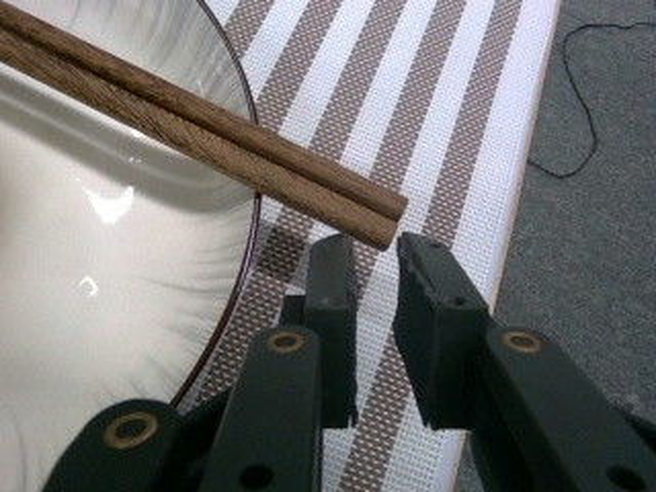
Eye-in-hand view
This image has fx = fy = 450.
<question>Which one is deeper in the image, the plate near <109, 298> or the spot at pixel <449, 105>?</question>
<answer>The spot at pixel <449, 105>.</answer>
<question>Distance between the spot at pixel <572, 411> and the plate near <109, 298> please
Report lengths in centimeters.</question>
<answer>10.9 cm.</answer>
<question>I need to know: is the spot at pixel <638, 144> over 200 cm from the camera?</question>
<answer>Nope.</answer>
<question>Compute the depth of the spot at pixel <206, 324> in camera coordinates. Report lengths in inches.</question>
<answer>4.0 in.</answer>
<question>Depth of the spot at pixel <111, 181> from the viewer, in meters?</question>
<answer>0.128 m.</answer>
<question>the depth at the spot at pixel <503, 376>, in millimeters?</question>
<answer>64 mm.</answer>
